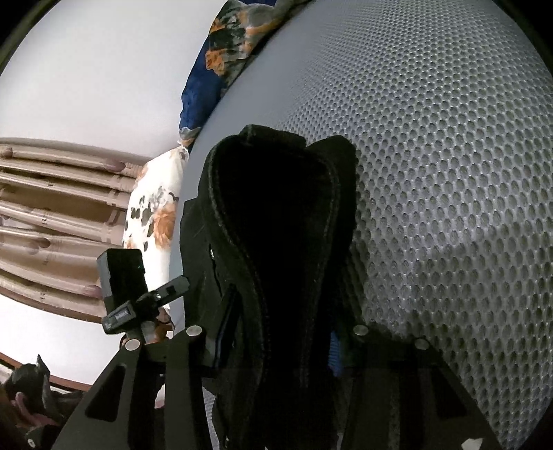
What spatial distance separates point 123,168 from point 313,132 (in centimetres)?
117.2

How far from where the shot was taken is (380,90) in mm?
95

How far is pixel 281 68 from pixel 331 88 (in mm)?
138

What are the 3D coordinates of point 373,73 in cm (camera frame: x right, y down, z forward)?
(6.5, -10.7, 10.0)

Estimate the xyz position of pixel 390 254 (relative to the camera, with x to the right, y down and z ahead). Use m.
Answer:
(0.051, 0.009, 0.086)

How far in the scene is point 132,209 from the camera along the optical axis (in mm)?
795

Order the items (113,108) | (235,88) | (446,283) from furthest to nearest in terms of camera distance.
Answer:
(113,108)
(235,88)
(446,283)

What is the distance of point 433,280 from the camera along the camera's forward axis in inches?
2.61

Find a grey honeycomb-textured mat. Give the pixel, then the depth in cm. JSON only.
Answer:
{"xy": [450, 173], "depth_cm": 6.4}

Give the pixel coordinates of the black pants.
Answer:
[276,250]

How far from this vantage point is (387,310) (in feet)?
0.26

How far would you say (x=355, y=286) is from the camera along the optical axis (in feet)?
0.32

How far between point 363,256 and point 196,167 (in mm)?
513

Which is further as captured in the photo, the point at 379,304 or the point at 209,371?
the point at 379,304

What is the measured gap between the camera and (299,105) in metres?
0.17

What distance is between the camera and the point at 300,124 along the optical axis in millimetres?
160

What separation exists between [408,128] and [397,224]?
0.163ft

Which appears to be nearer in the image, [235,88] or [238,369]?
[238,369]

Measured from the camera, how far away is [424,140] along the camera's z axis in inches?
2.90
